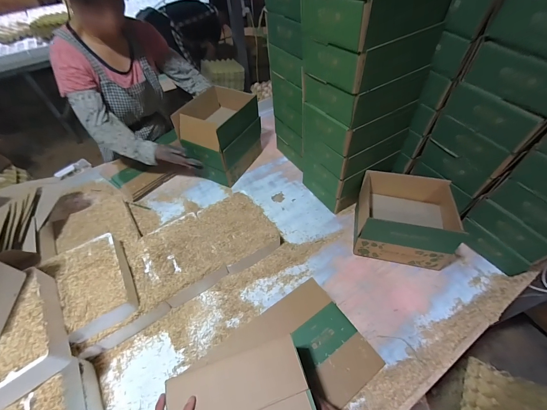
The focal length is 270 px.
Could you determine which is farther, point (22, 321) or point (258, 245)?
point (258, 245)

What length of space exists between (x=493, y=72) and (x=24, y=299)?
3.630 feet

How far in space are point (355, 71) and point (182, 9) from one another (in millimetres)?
1933

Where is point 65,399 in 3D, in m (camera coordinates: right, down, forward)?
(-0.404, 0.379, 0.520)

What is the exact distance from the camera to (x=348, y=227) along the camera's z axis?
899 millimetres

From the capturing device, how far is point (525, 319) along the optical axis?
4.500 feet

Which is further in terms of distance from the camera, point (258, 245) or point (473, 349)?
point (473, 349)

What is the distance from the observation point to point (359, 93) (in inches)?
23.65

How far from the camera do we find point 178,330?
2.389 feet

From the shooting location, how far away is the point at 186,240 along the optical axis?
0.82 m

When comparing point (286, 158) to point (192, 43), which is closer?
point (286, 158)

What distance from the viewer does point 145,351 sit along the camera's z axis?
703mm

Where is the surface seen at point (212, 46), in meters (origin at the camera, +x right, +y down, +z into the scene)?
(-0.499, -1.295, 2.182)

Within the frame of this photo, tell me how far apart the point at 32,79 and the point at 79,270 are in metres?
2.13

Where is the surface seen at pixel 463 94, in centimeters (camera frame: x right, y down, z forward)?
(45.3, -26.2, 63.4)

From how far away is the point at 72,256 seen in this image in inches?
28.83

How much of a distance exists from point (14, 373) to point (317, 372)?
1.988ft

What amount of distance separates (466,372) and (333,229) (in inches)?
33.37

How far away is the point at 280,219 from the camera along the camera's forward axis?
0.94 m

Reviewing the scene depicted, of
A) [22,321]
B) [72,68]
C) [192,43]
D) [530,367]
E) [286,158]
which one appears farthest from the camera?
[192,43]

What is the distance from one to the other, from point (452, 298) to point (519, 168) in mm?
376

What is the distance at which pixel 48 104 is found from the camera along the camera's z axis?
214.6 cm

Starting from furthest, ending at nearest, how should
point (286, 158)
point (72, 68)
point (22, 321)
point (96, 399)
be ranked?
point (286, 158), point (72, 68), point (96, 399), point (22, 321)
